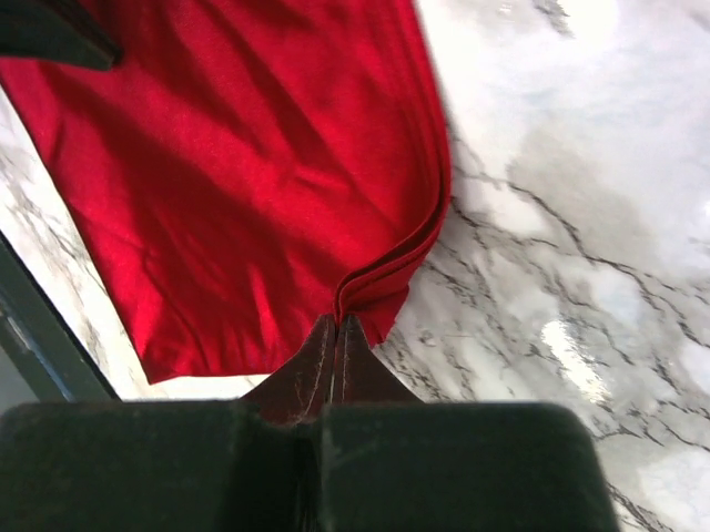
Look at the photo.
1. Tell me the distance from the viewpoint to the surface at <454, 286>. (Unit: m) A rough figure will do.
Roughly 0.17 meters
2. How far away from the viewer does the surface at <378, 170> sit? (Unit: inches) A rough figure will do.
Roughly 7 inches
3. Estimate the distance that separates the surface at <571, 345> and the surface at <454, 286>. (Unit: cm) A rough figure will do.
Roughly 5 centimeters
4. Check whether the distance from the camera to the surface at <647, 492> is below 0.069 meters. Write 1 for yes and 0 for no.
0
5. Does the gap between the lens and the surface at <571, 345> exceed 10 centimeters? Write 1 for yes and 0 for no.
1
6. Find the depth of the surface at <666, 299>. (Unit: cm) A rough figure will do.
Roughly 14 centimeters
